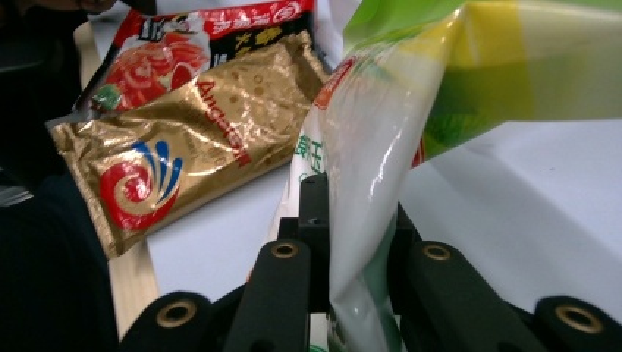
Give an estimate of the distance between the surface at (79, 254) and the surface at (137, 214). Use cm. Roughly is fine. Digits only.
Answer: 15
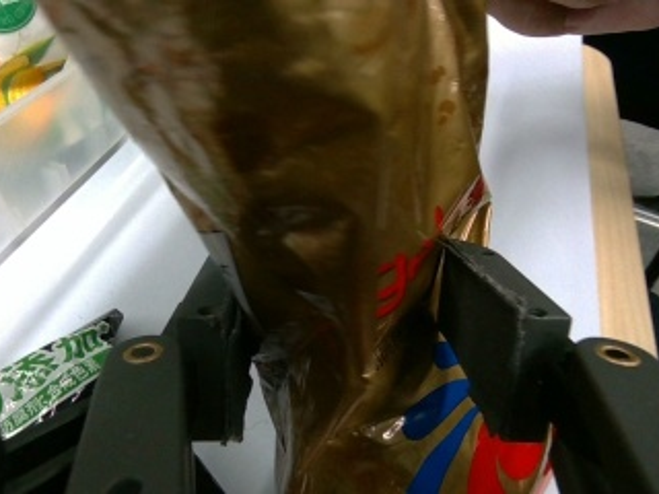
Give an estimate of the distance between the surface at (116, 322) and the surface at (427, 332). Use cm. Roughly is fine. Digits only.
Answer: 8
